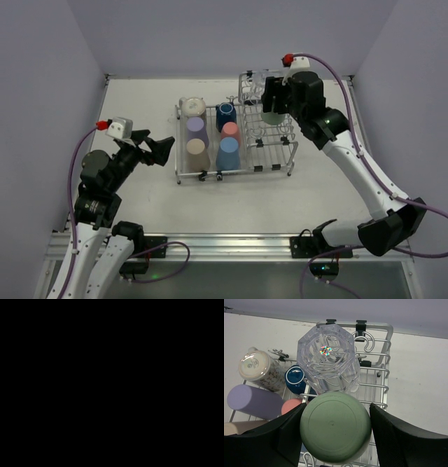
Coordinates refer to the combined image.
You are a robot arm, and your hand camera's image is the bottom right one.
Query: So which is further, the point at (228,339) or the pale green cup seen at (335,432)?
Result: The point at (228,339) is farther.
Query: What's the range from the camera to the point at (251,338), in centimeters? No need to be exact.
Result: Depth: 58 centimeters.
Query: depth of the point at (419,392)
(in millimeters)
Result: Maybe 441 millimeters.
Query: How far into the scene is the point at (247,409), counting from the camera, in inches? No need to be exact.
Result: It's about 12 inches away.
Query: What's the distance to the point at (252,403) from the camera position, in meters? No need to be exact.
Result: It's roughly 0.31 meters from the lens.
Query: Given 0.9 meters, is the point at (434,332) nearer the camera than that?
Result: Yes
